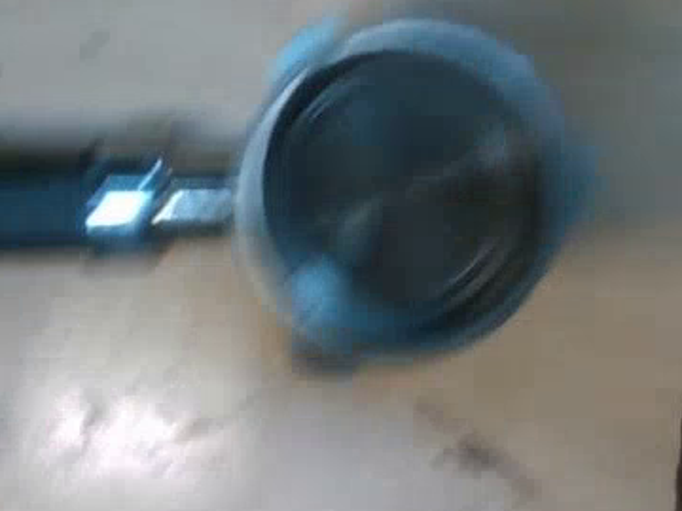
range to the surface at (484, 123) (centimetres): 23.0
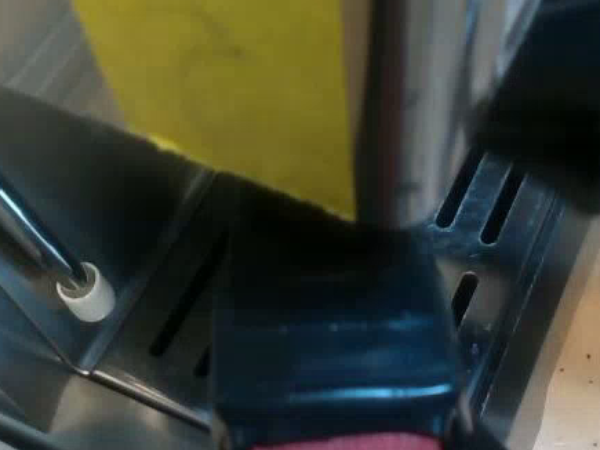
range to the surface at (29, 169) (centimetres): 20.2
